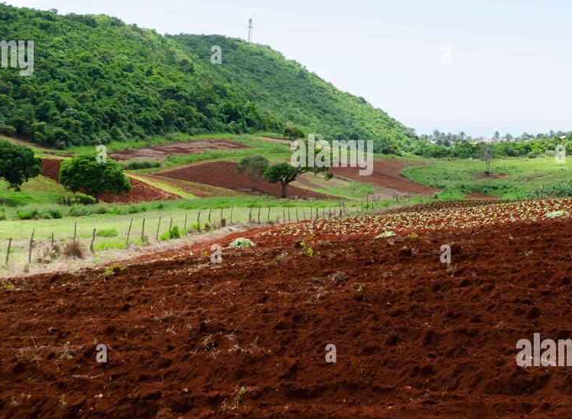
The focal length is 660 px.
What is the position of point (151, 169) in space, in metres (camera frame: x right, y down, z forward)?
(-13.44, -4.03, 67.89)

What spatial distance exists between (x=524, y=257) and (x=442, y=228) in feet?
26.3

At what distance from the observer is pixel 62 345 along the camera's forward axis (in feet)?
31.8

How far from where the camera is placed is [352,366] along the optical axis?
7674 millimetres

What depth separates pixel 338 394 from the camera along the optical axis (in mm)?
7070

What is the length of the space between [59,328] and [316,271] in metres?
4.67

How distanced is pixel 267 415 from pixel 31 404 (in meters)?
2.89

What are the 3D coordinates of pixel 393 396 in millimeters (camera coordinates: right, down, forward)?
(1120, 1937, 6886)

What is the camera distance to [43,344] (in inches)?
391

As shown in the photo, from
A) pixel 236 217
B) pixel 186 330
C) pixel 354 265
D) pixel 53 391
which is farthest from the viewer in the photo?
pixel 236 217

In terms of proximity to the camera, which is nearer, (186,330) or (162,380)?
(162,380)

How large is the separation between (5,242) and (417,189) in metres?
50.0

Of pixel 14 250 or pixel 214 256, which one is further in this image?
pixel 14 250

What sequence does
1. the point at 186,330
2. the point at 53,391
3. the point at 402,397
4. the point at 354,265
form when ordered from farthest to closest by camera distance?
the point at 354,265, the point at 186,330, the point at 53,391, the point at 402,397

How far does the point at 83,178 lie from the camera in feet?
164

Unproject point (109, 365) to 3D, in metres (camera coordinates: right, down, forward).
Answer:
(-2.24, 1.99, 8.74)

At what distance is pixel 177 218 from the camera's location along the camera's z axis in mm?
36238

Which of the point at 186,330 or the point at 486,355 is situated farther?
the point at 186,330

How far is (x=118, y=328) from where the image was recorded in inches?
408

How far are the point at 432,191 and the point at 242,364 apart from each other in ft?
199

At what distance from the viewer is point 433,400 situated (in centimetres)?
662

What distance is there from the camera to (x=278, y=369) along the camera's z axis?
7.86m

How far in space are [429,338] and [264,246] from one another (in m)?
11.2
